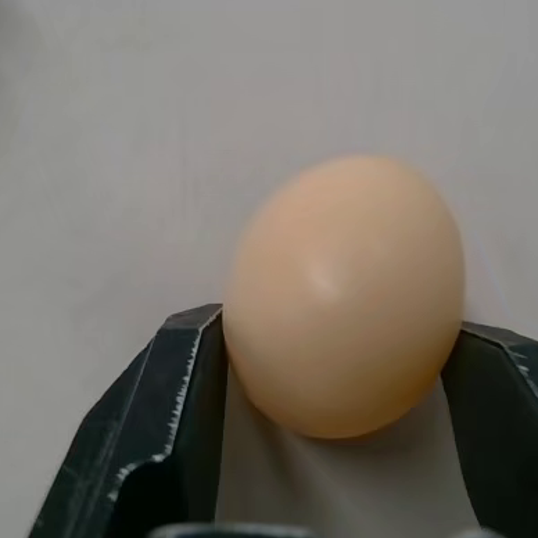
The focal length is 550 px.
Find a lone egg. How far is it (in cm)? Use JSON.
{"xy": [343, 294], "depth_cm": 7.8}
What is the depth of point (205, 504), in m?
0.073
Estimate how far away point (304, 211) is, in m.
0.086
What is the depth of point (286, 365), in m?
0.079
